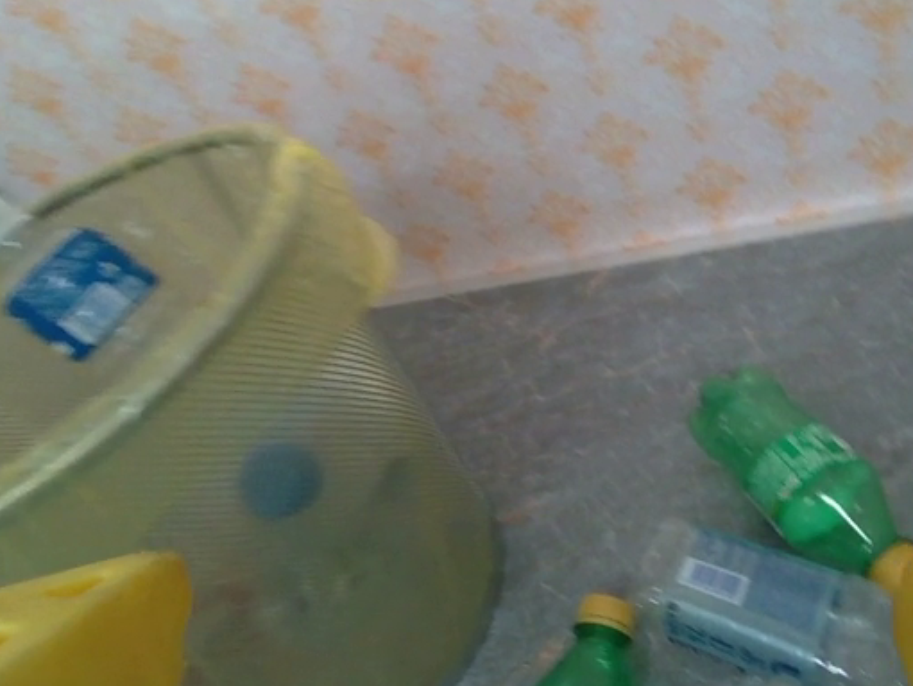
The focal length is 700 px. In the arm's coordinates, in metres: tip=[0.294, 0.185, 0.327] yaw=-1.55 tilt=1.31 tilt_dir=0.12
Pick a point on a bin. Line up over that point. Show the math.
Bin: pixel (321, 618)
Going straight down, the gripper lands: below the picture
Error right in the picture ≈ -0.174 m
Error up in the picture ≈ 0.101 m
Picture right, in the arm's axes = (cos(yaw), sin(yaw)) = (cos(-1.55), sin(-1.55)) = (0.021, -1.000)
Picture up, in the arm's axes = (-sin(yaw), cos(yaw)) = (1.000, 0.021)
Move = error right · picture right + error up · picture up = -0.174 · (0.021, -1.000) + 0.101 · (1.000, 0.021) = (0.097, 0.176) m
Target = tip + move = (0.294, 0.185) + (0.097, 0.176) = (0.391, 0.361) m
Distance to move = √(0.097² + 0.176²) = 0.201 m
Already lined up (within 0.02 m)? 0.201 ≥ 0.02, so no
